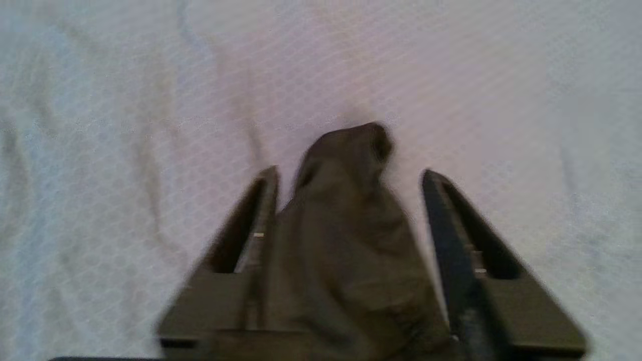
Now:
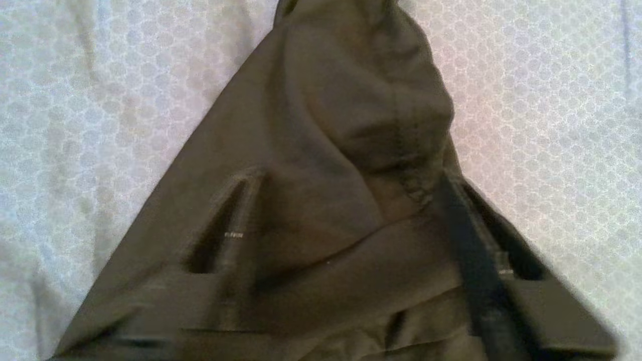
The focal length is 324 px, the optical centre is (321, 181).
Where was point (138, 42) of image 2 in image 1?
[194, 211]
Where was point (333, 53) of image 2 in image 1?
[337, 228]
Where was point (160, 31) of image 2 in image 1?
[210, 202]
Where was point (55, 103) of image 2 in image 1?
[133, 261]
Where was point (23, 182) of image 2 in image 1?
[105, 326]
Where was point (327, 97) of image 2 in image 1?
[333, 260]
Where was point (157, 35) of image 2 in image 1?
[208, 205]
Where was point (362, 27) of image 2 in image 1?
[358, 206]
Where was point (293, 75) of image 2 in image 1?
[308, 244]
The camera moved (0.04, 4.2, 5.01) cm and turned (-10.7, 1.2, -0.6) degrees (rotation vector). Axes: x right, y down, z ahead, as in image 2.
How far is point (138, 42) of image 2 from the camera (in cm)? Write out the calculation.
In image 1: (194, 211)
Lens distortion: small
Corrected for the turn = (194, 211) rotated by (10.7, -1.2, 0.6) degrees = (186, 149)
Shift in y = 149 - 42 = 107 px
Pixels from centre = 149 - 181 = -32 px
Depth = (focal length * move down - pixels from centre * move ahead) / shift = (324 * 4.2 - (-32) * 5.01) / 107 = (1360.8 - (-160.32)) / 107 = 1521.12 / 107 = 14.2 cm
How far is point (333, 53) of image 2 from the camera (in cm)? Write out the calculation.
In image 1: (337, 228)
Lens distortion: small
Corrected for the turn = (337, 228) rotated by (10.7, -1.2, 0.6) degrees = (330, 167)
Shift in y = 167 - 53 = 114 px
Pixels from centre = 167 - 181 = -14 px
Depth = (focal length * move down - pixels from centre * move ahead) / shift = (324 * 4.2 - (-14) * 5.01) / 114 = (1360.8 - (-70.14)) / 114 = 1430.94 / 114 = 12.6 cm
